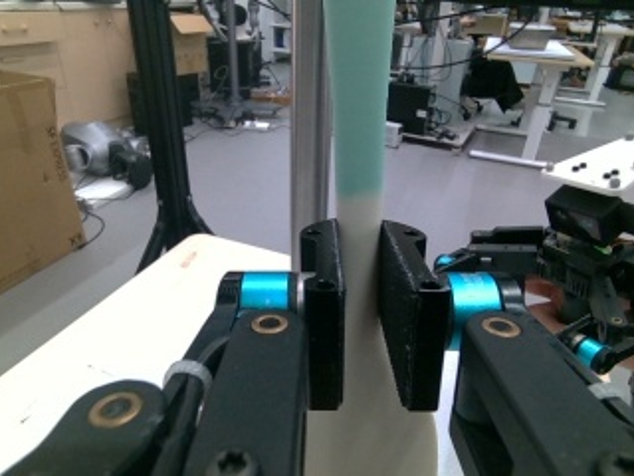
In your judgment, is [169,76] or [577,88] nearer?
[169,76]

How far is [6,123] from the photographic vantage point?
1.402 meters

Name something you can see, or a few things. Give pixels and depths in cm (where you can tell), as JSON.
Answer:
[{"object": "pole", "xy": [308, 119]}, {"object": "spatula", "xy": [357, 119], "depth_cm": 8.7}]

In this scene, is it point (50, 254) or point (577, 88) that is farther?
point (577, 88)

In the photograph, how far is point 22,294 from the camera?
5.044 ft

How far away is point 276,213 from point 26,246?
1066 millimetres

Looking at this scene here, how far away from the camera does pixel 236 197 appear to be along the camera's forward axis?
7.630 ft

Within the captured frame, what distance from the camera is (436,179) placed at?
8.663 ft

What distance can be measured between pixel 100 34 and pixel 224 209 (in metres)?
1.649

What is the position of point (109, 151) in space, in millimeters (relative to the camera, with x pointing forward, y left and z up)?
(2301, 1112, 462)

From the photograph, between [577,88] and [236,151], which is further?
[577,88]

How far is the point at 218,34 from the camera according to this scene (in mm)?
3493

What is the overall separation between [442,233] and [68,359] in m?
1.841

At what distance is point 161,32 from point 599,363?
1254 mm

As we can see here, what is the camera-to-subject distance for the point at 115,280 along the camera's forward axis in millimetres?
1633

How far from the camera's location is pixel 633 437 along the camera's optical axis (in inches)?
2.03

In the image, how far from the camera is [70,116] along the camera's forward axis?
9.007 feet

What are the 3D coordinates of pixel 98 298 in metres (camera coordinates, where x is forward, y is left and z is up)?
(1.534, 0.784, -0.217)
